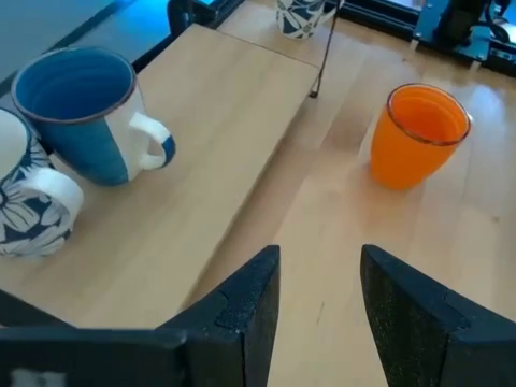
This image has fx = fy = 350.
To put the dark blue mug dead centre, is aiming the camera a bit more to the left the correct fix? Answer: yes
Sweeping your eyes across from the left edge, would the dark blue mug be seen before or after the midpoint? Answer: before
